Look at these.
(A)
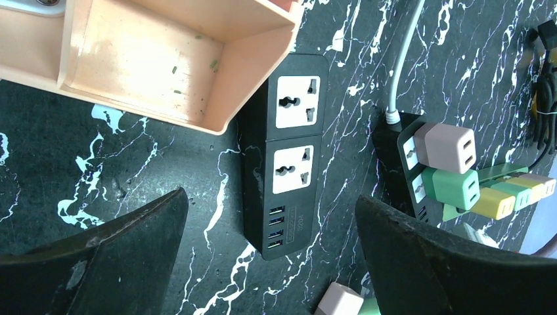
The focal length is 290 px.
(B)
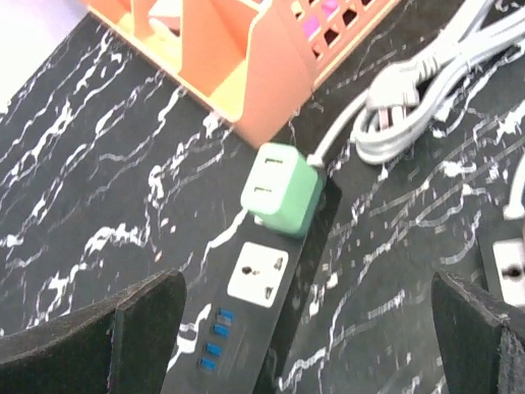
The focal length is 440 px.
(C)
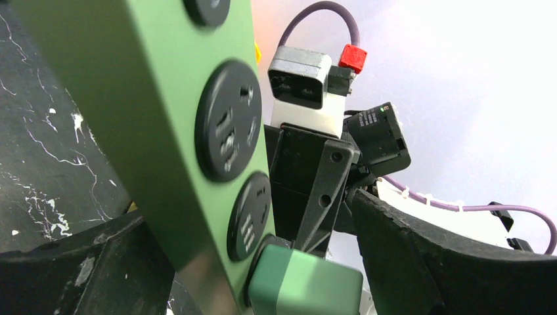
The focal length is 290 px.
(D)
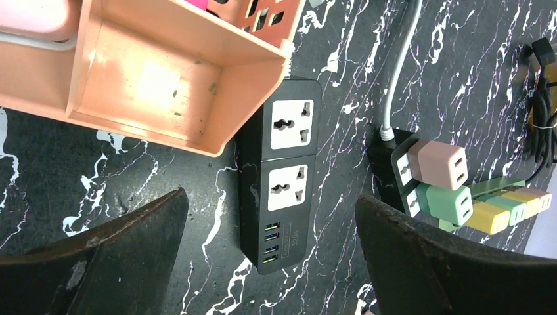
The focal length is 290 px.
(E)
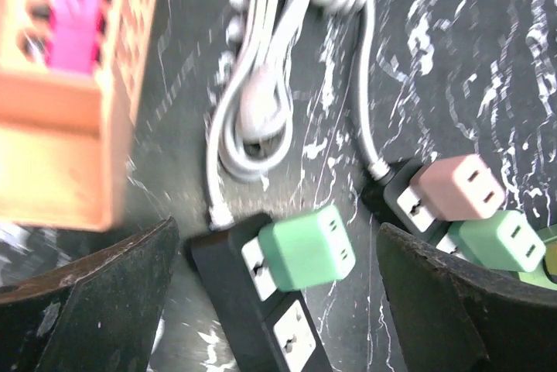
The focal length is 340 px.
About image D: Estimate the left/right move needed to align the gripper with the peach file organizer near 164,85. Left 7.1 cm
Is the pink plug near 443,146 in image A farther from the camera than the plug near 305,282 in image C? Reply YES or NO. YES
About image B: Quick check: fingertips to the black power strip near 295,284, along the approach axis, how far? 6.9 cm
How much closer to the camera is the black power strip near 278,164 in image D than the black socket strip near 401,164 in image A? 8.4 cm
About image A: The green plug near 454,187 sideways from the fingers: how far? Right 18.3 cm
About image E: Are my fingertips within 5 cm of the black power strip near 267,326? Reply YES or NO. NO
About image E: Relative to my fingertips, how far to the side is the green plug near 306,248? Right 1.7 cm
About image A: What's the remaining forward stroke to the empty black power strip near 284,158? 4.8 cm
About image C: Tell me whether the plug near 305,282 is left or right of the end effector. Right
